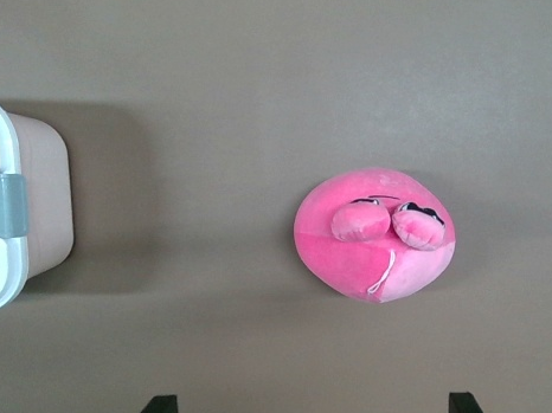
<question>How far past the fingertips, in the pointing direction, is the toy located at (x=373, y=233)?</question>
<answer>Close to 26.6 cm.</answer>
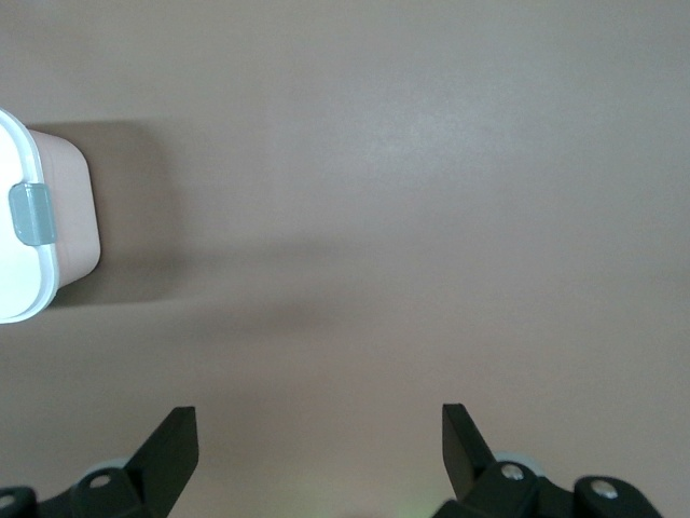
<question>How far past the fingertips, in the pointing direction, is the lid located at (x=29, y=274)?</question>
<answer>Close to 28.8 cm.</answer>
